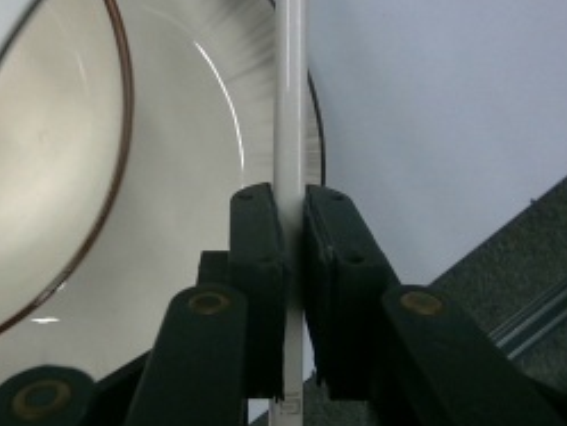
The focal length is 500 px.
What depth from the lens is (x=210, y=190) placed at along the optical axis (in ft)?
0.572

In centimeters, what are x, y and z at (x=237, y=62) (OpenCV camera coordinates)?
(-1.5, -5.0, 16.1)

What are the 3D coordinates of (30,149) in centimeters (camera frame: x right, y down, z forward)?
(-7.7, -1.9, 14.5)

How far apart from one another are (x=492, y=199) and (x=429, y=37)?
0.072 meters

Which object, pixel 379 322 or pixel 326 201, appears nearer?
pixel 379 322

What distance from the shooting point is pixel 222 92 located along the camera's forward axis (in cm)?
16.7

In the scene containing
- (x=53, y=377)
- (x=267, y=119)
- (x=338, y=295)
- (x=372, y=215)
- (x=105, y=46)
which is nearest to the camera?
(x=53, y=377)

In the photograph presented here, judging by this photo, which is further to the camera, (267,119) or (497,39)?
(497,39)

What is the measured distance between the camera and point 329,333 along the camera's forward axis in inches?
3.11

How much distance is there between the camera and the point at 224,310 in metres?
0.069

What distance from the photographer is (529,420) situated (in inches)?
2.08

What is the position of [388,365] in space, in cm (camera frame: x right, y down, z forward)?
(1.5, 2.1, 7.2)

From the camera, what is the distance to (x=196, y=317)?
6.8 cm

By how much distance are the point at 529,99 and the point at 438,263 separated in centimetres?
7.9

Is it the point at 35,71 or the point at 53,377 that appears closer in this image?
the point at 53,377

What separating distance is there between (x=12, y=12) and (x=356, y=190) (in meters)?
0.134

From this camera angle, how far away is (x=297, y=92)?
9.4 centimetres

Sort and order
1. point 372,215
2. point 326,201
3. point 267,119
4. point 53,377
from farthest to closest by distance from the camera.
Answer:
point 372,215 > point 267,119 > point 326,201 > point 53,377

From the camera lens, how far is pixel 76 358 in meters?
0.168

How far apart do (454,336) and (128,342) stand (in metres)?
0.135

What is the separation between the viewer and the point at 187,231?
175 mm

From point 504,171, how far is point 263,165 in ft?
0.355

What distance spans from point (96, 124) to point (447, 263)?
5.89 inches
